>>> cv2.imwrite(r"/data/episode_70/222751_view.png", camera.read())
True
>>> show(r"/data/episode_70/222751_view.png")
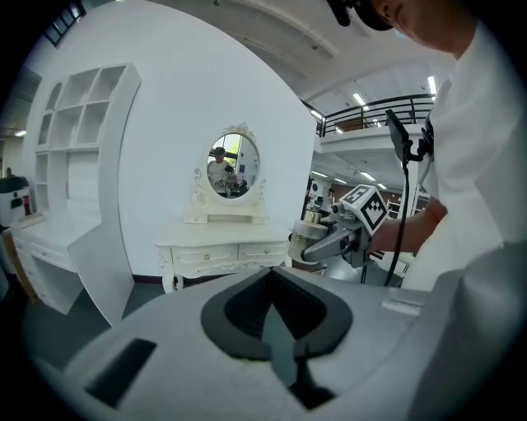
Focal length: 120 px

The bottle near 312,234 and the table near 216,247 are 72.5cm apart.
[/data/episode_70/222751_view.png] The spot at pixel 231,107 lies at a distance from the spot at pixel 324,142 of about 273.6cm.
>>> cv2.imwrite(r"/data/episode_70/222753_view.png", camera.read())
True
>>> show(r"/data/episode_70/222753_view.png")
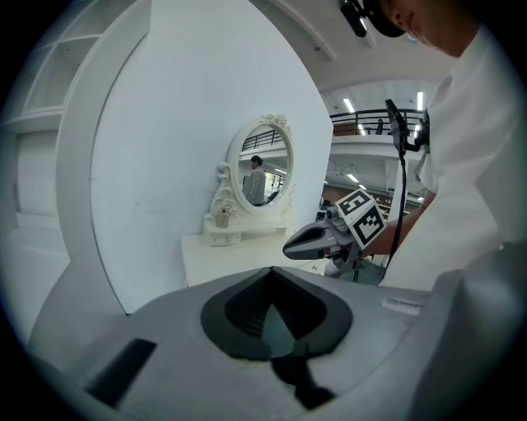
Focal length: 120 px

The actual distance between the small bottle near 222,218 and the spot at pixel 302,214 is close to 98.0cm.
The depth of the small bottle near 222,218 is 69.3cm.
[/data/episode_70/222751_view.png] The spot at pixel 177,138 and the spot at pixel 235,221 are 94.8cm apart.
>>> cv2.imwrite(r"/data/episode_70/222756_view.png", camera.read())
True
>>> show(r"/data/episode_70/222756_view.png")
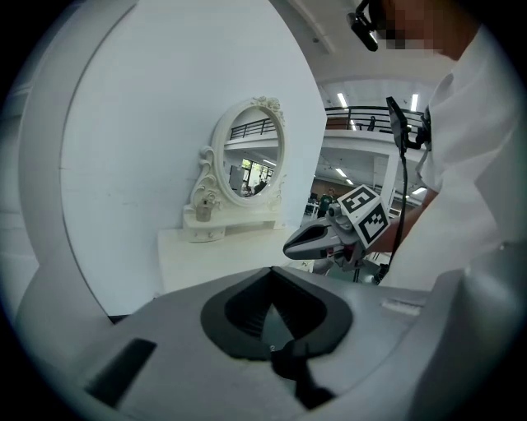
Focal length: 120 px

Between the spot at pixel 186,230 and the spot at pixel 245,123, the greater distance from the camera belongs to the spot at pixel 245,123.
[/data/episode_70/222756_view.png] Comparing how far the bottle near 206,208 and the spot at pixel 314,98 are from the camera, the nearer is the bottle near 206,208.
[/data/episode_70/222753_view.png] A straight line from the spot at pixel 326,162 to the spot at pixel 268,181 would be 106.5cm long.
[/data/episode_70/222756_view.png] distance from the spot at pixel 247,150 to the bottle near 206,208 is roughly 46.6cm
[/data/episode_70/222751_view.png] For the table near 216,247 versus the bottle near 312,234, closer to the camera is the bottle.
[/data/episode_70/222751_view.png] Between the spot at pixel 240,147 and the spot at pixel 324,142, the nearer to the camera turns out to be the spot at pixel 240,147.
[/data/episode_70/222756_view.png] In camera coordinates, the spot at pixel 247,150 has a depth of 77.0cm.
